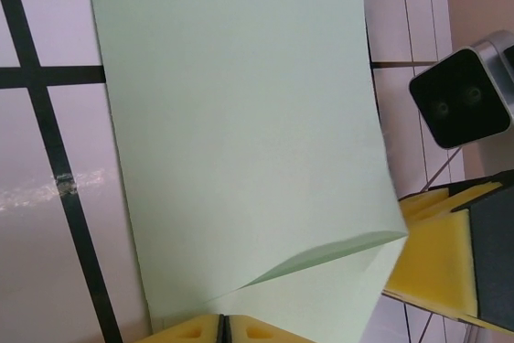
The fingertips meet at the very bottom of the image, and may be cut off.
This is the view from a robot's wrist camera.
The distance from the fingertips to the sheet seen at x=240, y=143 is 5.5cm.
